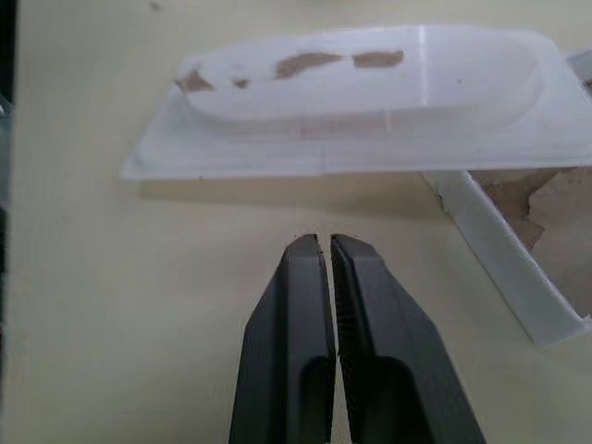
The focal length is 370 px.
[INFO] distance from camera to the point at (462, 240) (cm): 12.4
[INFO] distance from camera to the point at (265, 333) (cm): 6.5
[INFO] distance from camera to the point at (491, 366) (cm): 10.1
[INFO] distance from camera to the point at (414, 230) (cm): 12.6
